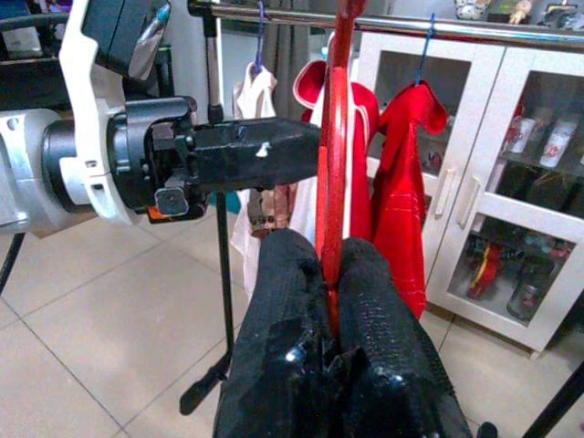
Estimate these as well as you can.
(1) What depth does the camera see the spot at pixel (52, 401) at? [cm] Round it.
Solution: about 94 cm
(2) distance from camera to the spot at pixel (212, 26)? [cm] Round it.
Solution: about 65 cm
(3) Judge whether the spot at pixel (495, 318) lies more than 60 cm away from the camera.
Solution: yes
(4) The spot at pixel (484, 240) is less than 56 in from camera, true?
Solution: yes
